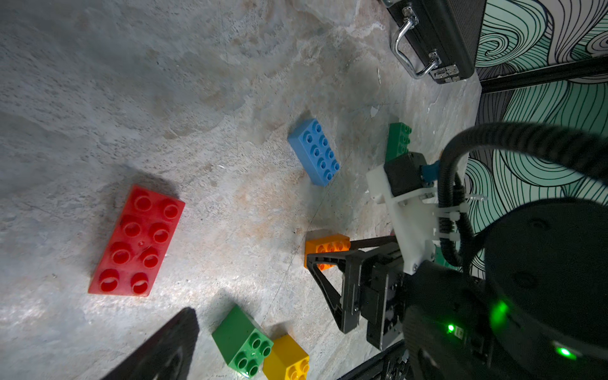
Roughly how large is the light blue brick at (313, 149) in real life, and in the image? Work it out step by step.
Real span ~ 6.6 cm
Endpoints: (300, 125), (331, 179)
Span in pixels = sqrt((331 - 300)**2 + (179 - 125)**2) = 62 px
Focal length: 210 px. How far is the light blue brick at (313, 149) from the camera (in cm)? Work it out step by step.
Depth = focal length * real span / span in pixels = 210 * 6.6 / 62 = 22.4 cm
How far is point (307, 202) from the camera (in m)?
0.25
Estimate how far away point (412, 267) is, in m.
0.18
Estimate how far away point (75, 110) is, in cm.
12.5
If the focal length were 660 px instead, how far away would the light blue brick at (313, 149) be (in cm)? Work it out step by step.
Depth = focal length * real span / span in pixels = 660 * 6.6 / 62 = 70.3 cm
